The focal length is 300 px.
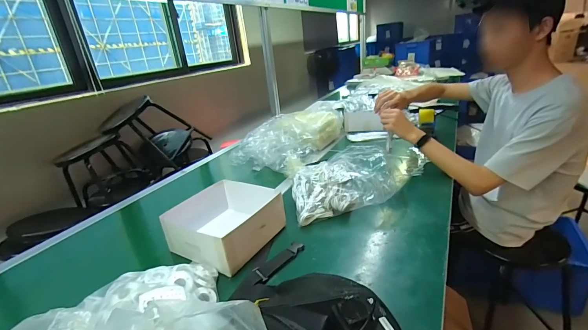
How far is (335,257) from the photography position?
61.2cm

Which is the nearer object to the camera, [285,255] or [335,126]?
[285,255]

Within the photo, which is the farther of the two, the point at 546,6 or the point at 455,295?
the point at 455,295

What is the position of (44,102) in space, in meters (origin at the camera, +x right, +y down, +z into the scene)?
(-1.327, -0.336, 1.577)

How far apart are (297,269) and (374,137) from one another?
859 mm

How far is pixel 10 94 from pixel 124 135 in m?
0.637

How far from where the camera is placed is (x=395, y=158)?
1058mm

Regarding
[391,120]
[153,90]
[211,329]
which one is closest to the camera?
[211,329]

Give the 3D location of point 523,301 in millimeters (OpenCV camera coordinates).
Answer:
(1053, 630, 1359)

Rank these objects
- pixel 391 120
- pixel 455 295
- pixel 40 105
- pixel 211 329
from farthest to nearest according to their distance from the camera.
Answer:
pixel 40 105 > pixel 455 295 > pixel 391 120 > pixel 211 329

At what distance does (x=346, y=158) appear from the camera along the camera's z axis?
35.14 inches

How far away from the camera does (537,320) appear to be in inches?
50.46

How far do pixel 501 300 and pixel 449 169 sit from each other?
3.295ft

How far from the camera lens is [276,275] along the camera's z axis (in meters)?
0.580

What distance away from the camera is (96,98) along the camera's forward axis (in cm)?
184.1

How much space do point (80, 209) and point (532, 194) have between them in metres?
2.042

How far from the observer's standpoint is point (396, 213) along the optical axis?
772mm

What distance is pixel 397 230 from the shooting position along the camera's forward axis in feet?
2.320

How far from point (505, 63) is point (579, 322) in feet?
3.906

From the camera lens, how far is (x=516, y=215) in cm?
96.9

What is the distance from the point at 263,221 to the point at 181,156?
53.00 inches

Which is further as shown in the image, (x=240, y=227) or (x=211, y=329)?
(x=240, y=227)

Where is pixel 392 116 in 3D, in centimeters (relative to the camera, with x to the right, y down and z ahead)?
(32.1, -15.6, 96.2)
